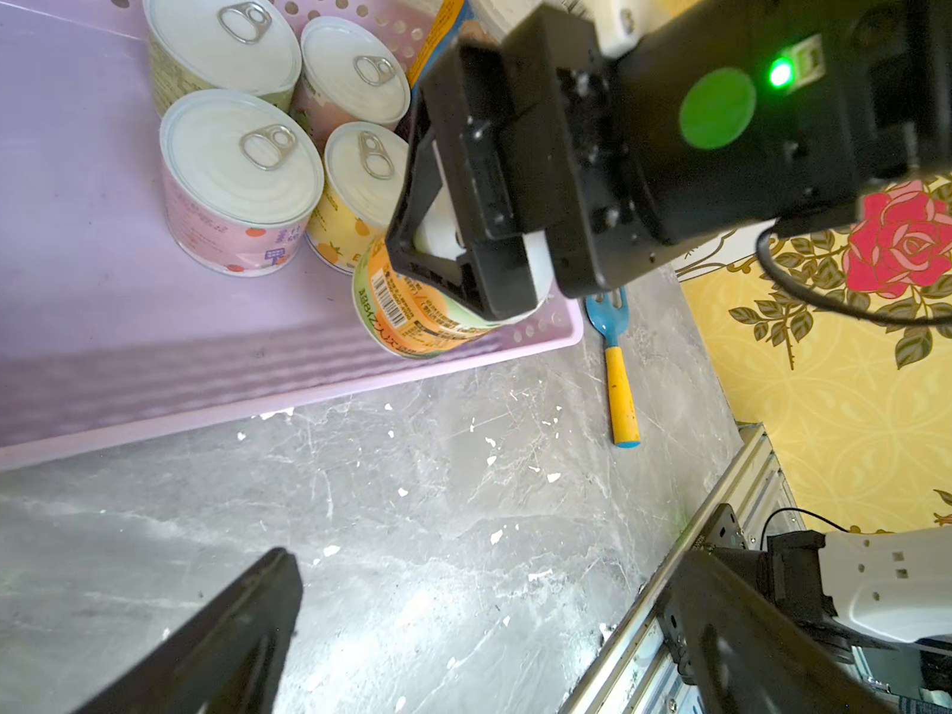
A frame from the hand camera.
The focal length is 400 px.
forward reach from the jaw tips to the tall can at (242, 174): 16.2 centimetres.
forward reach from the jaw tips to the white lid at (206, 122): 16.8 centimetres.
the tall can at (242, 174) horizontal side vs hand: Left.
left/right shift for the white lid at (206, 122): Left 14.0 centimetres.
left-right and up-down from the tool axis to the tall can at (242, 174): Left 12.4 centimetres and up 6.9 centimetres.
